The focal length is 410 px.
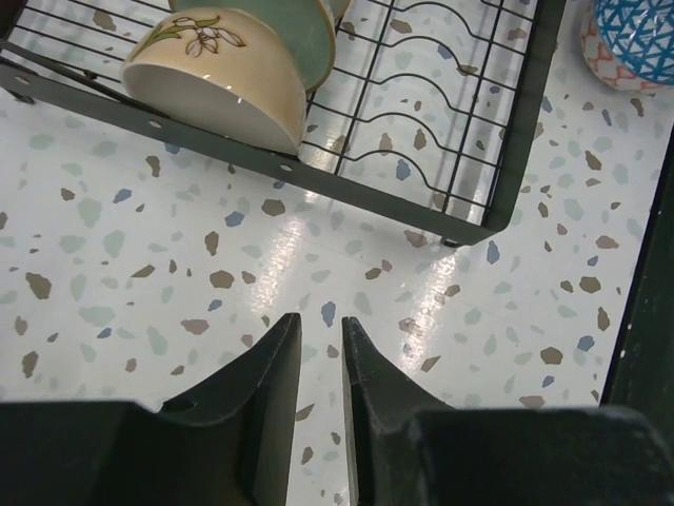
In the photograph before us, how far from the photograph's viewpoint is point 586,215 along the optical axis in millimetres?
356

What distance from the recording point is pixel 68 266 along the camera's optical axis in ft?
1.037

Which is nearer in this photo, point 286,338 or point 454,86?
point 286,338

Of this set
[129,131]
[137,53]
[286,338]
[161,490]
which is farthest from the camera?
[129,131]

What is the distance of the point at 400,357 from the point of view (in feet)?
1.067

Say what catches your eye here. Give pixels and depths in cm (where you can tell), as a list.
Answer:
- dish rack (421, 206)
- cream flowered bowl (210, 69): 21.0 cm

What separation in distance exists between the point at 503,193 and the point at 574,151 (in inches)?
4.85

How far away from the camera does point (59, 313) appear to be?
31.0 cm

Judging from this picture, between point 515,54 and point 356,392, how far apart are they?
38.9 centimetres

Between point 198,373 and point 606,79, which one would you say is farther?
point 606,79

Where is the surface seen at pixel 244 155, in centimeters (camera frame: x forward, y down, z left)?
(27.9, -6.9, 6.7)

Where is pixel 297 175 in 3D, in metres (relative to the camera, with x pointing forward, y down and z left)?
(0.286, -0.056, 0.032)

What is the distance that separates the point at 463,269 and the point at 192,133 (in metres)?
0.231

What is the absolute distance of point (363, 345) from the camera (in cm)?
11.2

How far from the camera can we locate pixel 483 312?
1.102ft

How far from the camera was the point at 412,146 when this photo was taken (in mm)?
353

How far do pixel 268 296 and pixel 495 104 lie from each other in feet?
0.853

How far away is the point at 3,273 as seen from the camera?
0.311 metres
